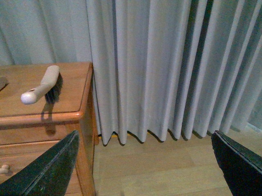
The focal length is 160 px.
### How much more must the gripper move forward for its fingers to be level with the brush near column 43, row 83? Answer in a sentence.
The axial distance from the jaws to the brush near column 43, row 83 is 0.270 metres.

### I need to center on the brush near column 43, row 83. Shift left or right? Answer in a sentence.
Aligning the TCP with the brush near column 43, row 83 requires a shift to the left.

